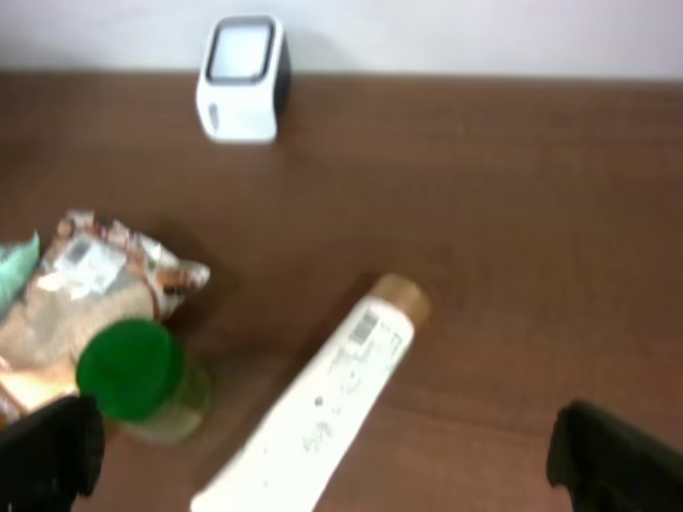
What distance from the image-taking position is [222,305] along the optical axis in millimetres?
411

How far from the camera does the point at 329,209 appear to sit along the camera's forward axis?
0.47m

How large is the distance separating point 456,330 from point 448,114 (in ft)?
0.90

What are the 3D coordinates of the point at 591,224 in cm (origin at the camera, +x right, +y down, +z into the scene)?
(22.4, -2.9, 42.4)

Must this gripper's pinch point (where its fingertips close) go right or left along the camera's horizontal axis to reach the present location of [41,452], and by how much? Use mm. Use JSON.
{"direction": "left", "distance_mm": 46}

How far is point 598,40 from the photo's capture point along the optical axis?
19.75 inches

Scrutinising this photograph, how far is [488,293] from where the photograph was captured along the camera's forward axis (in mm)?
392

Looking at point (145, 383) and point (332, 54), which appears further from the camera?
point (332, 54)

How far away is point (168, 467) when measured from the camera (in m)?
0.33

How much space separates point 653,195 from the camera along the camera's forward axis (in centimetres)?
43.7

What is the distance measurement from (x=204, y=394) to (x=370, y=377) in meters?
0.13

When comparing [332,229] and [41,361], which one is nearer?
[41,361]

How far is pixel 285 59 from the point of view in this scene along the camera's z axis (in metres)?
0.54

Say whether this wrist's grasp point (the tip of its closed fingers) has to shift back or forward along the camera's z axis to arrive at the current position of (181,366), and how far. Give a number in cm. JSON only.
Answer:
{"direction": "forward", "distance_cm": 21.2}

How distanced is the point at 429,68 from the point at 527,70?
11.2 cm

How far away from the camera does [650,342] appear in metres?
0.35

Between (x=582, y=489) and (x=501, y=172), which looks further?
(x=501, y=172)

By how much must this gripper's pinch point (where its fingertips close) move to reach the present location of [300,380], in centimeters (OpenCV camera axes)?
(-2.4, 5.3, 23.1)

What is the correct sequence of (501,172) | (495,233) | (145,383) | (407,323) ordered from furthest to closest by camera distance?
1. (501,172)
2. (495,233)
3. (407,323)
4. (145,383)

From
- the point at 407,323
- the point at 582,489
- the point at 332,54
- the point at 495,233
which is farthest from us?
the point at 332,54

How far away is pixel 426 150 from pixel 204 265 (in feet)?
0.86

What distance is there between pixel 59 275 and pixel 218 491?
237 mm

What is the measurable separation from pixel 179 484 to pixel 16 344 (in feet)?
0.60

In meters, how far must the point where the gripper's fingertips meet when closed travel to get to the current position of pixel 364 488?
0.25

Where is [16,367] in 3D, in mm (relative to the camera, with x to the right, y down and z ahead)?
(-255, 88, 348)

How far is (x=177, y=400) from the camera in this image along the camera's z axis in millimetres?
304

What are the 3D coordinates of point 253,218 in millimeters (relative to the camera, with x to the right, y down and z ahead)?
(-89, -38, 468)
